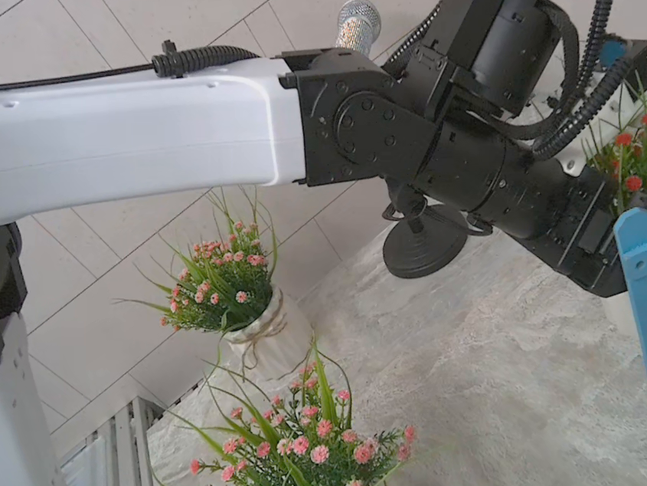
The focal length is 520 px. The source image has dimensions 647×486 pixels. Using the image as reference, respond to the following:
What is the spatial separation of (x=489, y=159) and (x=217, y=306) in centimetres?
37.0

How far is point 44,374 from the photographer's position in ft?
2.400

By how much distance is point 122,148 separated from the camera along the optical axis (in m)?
0.285

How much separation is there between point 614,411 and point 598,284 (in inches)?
4.44

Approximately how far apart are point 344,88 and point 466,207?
11.6 cm

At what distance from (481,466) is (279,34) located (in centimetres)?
55.0

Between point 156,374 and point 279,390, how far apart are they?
0.788ft

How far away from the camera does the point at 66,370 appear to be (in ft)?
2.424

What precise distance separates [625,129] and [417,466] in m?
0.314

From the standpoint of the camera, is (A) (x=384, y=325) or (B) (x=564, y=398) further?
(A) (x=384, y=325)

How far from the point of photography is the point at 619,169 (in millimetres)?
334

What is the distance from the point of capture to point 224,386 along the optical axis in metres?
0.700

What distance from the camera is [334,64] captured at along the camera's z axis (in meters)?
0.306

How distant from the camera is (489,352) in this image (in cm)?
49.5

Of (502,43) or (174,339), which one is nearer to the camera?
(502,43)

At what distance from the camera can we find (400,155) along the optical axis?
0.314 m

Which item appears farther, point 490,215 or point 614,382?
point 614,382

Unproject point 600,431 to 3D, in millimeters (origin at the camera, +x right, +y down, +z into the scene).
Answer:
(221, 140, 380)

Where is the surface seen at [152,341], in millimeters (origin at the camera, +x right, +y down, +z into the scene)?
(-237, 132, 767)

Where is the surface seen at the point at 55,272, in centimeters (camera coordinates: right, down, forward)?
(-32.9, 3.6, 69.1)

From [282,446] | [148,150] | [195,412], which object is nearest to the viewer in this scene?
[148,150]

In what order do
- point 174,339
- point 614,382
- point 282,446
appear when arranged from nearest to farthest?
point 282,446
point 614,382
point 174,339

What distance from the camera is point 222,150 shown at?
296 millimetres
